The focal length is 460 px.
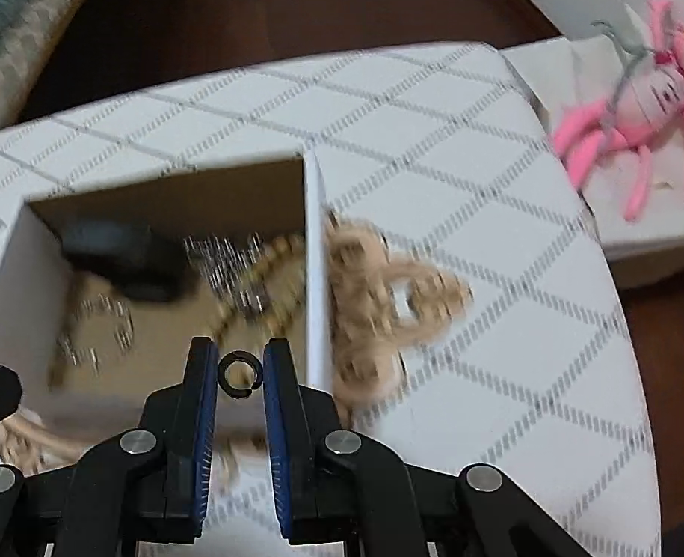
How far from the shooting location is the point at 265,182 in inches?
9.24

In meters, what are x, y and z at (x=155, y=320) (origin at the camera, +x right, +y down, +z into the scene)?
(-0.110, 0.026, 0.259)

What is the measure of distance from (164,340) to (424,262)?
0.158 meters

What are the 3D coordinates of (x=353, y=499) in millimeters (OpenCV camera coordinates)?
(3, 35, 68)

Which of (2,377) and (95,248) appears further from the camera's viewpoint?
(95,248)

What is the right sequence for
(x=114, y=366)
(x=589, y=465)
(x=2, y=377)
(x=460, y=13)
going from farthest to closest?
1. (x=460, y=13)
2. (x=114, y=366)
3. (x=589, y=465)
4. (x=2, y=377)

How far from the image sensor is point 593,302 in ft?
0.807

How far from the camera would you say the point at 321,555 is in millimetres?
195

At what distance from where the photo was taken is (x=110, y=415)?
204 mm

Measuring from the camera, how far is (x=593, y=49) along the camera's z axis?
2.213ft

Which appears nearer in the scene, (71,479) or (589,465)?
(71,479)

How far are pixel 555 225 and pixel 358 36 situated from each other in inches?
41.57

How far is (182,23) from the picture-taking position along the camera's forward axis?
1.257m

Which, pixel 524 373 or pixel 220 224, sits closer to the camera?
pixel 524 373

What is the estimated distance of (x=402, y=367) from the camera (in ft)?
0.786

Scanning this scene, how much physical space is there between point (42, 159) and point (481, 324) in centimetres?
38.1

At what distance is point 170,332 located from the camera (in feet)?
0.837

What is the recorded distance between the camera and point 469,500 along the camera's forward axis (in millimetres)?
65

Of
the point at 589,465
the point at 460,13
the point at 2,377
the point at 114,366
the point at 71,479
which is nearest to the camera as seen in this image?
the point at 71,479

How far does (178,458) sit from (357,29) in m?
1.286

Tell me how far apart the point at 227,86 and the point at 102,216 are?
18.0 centimetres

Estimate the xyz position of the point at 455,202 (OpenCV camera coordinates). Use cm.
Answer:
(7.4, -4.6, 28.6)
